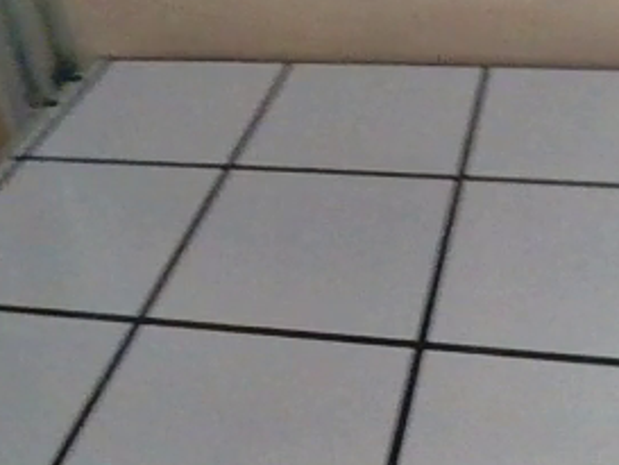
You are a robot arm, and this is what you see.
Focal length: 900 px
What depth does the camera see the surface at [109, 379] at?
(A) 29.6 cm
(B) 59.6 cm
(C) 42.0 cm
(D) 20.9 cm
A
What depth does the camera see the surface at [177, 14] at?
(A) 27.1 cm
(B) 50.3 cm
B
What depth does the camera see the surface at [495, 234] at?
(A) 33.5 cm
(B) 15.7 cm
A
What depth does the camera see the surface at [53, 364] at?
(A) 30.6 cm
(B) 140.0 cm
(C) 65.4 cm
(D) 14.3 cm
A
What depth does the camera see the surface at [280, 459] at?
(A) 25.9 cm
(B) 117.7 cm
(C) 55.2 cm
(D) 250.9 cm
A
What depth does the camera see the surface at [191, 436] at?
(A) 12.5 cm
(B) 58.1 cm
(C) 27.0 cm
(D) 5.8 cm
C
